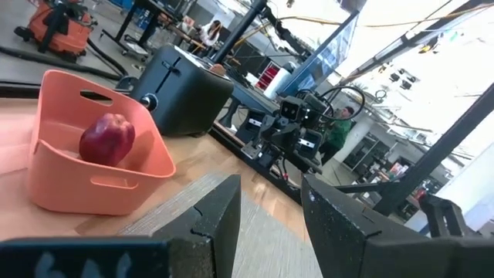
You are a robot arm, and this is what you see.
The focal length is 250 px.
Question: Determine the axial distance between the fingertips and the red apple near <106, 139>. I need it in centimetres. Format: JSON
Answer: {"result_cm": 20.5}

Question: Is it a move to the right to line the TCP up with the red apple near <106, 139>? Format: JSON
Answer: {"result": false}

